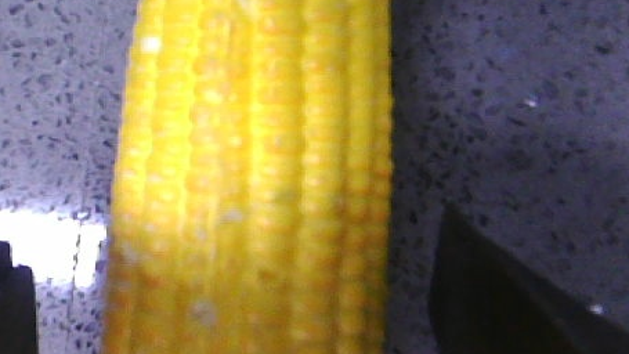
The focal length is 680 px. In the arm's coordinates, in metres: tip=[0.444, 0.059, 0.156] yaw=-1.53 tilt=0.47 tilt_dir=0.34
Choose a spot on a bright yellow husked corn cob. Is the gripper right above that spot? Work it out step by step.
Bright yellow husked corn cob: at (245, 286)
Where the gripper would land: (232, 285)
Error right in the image ≈ 0.004 m
Error up in the image ≈ 0.002 m
Image right, in the arm's axes = (cos(yaw), sin(yaw)) = (cos(-1.53), sin(-1.53)) = (0.041, -0.999)
Image up, in the arm's axes = (-sin(yaw), cos(yaw)) = (0.999, 0.041)
Move = error right × image right + error up × image up = 0.004 × (0.041, -0.999) + 0.002 × (0.999, 0.041) = (0.002, -0.004) m
Goal = tip + move = (0.444, 0.059) + (0.002, -0.004) = (0.446, 0.055) m
Distance to move = √(0.002² + (-0.004)²) = 0.004 m
Lined up (within 0.02 m)? 0.004 < 0.02, so yes
